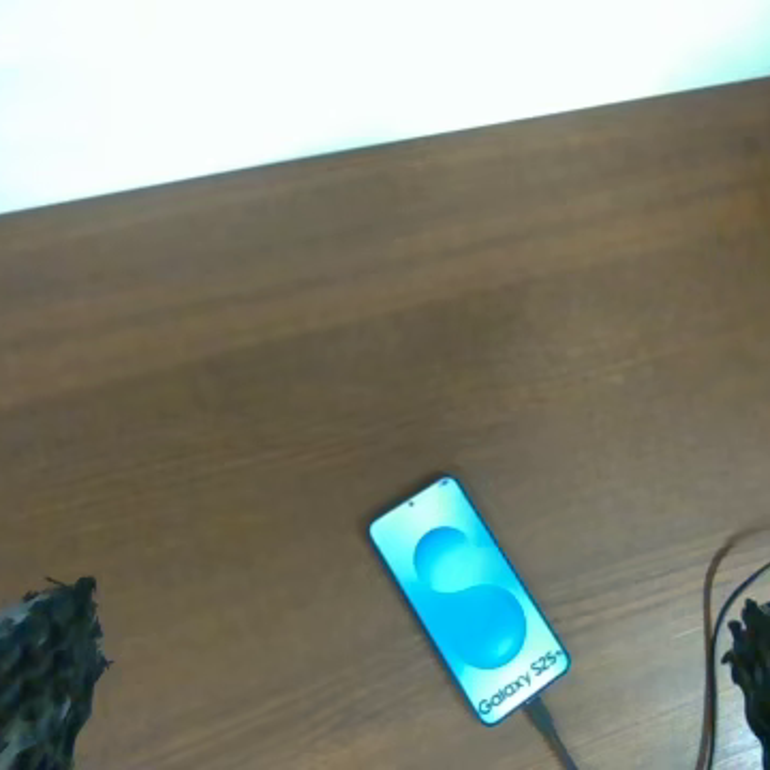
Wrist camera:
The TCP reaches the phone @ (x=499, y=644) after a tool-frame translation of 0.046 m right, 0.294 m down and 0.276 m forward.
